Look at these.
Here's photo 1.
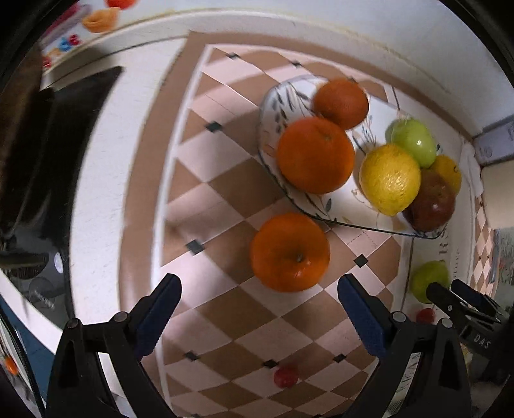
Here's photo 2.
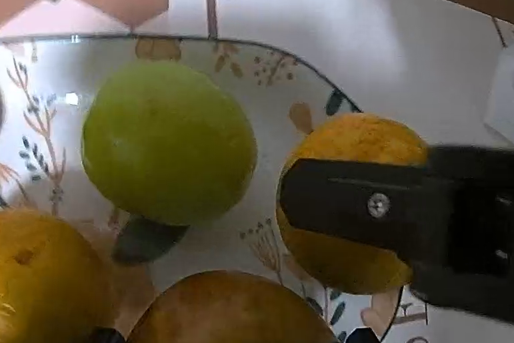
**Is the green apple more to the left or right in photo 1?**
right

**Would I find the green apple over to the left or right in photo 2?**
left

